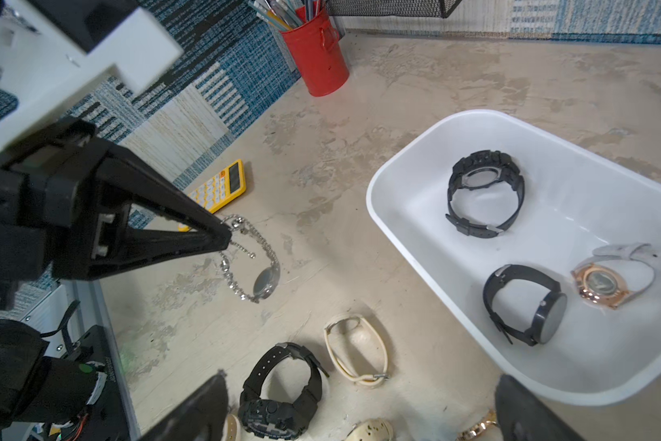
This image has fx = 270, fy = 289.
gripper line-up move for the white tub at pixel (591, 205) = 7.8 in right, 0.2 in up
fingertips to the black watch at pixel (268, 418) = 6.6 in
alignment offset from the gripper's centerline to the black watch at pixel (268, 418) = 3.0 in left, 5.1 in down
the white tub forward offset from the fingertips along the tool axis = 6.5 in
